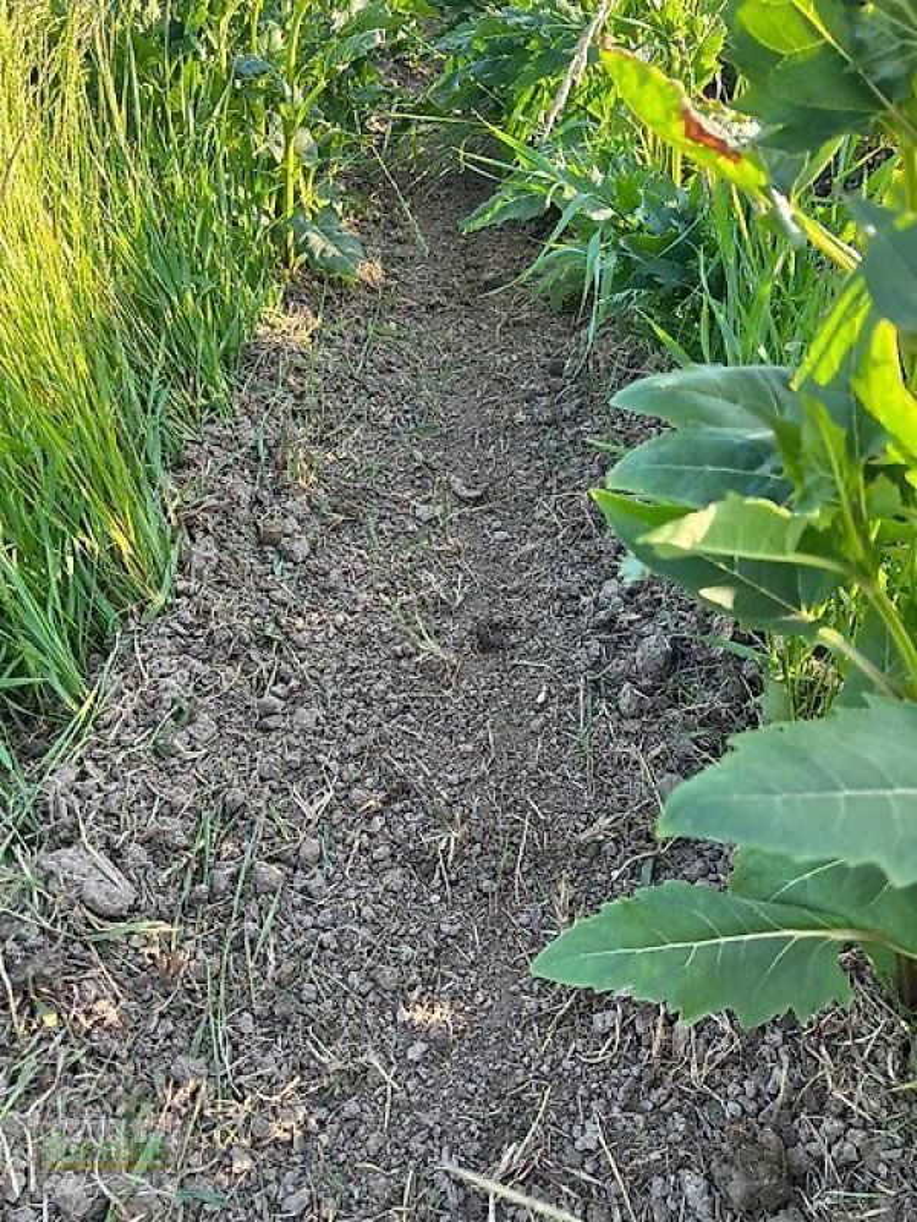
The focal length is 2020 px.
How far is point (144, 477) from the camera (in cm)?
172.3
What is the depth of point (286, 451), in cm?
183.0
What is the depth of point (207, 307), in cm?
187.7
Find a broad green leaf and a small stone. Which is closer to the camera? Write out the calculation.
Broad green leaf: at (703, 953), depth ≈ 121.3 cm
Small stone: at (90, 880), depth ≈ 146.4 cm
Compare the depths: 121.3 < 146.4
Closer to the camera: broad green leaf
